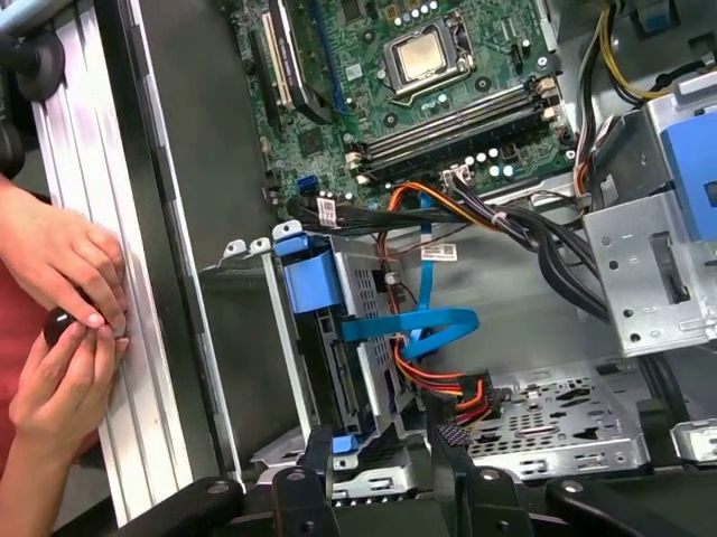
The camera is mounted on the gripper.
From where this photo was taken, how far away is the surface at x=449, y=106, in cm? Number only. 34.5
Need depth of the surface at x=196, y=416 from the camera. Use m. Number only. 0.235
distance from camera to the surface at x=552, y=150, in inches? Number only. 12.6
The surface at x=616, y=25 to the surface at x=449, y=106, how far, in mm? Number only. 127
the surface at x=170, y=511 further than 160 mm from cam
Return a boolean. False
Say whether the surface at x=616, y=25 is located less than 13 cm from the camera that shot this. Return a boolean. False
